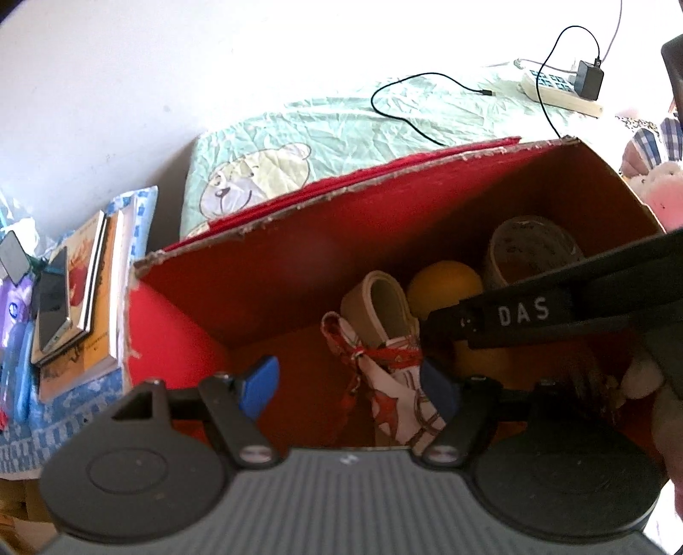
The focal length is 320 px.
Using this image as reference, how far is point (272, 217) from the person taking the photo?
150mm

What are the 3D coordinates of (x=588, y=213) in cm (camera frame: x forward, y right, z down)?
(17.8, 16.9, -5.0)

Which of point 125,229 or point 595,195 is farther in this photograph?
point 125,229

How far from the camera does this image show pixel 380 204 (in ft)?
0.543

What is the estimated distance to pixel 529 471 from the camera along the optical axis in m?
0.049

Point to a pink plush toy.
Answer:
(661, 192)

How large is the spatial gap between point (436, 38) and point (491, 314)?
58.5cm

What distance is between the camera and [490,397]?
0.282ft

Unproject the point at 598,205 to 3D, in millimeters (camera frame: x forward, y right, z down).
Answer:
(165, 169, -54)

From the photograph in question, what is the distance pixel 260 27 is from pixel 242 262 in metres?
0.432

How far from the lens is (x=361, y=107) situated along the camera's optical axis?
17.28 inches

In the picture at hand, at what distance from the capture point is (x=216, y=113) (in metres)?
0.451

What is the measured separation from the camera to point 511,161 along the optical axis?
0.168 meters

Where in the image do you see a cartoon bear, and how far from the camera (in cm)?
(256, 179), 37.2 cm

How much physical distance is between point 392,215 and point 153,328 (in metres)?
0.148

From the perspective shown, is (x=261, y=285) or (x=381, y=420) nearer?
(x=381, y=420)

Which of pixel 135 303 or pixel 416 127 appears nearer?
pixel 135 303

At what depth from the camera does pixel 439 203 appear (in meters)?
0.180

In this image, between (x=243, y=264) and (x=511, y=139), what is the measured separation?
17.7cm
